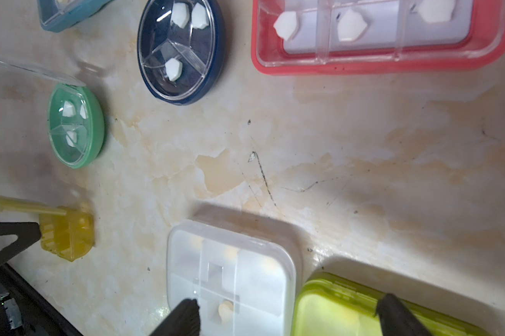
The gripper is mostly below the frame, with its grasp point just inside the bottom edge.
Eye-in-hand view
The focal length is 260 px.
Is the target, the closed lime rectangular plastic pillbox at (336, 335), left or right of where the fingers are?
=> I'd say right.
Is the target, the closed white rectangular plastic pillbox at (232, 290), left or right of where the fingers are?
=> I'd say left.
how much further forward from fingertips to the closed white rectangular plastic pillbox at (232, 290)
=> 5.0cm more.
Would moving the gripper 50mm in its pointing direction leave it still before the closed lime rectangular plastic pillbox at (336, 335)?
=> no
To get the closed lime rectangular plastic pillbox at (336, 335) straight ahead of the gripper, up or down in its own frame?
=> To aim directly at the closed lime rectangular plastic pillbox at (336, 335), the end effector must shift, in its own frame, down.
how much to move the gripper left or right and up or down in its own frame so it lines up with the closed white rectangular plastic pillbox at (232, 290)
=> It's 3.7cm to the left and 4.8cm down in the gripper's frame.
